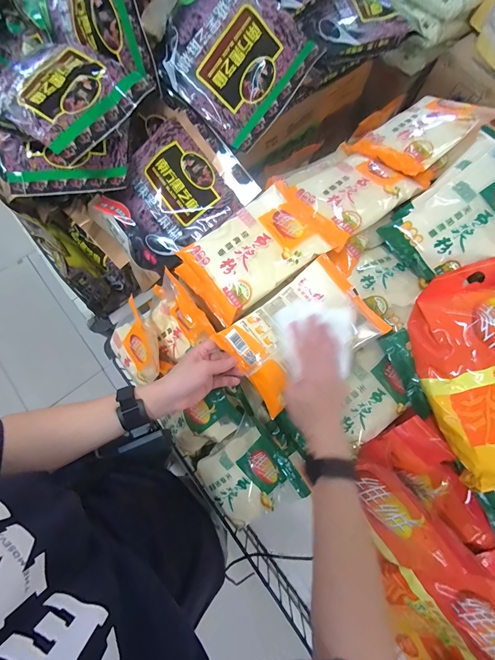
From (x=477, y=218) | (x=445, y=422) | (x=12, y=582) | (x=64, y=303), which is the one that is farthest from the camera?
(x=64, y=303)

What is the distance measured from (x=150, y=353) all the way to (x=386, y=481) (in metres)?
0.482

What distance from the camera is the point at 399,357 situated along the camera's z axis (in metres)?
0.489

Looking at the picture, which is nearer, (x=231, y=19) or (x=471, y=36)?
(x=231, y=19)

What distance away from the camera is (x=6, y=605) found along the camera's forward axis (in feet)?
0.692

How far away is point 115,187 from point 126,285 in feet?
0.903

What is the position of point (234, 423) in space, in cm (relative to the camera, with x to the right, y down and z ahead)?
(-2.4, 16.9, 54.5)

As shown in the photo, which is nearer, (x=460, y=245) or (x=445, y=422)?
(x=445, y=422)

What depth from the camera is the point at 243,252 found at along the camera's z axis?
502 mm

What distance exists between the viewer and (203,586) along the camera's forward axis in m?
0.480

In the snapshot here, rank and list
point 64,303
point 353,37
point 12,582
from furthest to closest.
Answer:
point 64,303 > point 353,37 > point 12,582

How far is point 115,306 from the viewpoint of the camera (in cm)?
83.0

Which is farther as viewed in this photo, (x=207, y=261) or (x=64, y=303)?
(x=64, y=303)

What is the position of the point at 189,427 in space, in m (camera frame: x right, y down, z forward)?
(-0.108, 0.181, 0.559)

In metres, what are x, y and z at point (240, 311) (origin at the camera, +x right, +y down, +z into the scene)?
(-0.012, -0.032, 0.513)

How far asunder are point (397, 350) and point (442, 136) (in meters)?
0.411

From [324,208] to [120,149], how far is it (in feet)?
1.317

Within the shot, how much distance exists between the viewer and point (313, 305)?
0.455 meters

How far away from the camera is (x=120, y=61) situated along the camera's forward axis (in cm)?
55.7

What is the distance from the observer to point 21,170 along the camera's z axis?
0.587 metres

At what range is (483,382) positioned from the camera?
446 millimetres

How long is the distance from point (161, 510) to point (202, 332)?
29.0 centimetres

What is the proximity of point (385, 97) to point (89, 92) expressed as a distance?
2.494ft
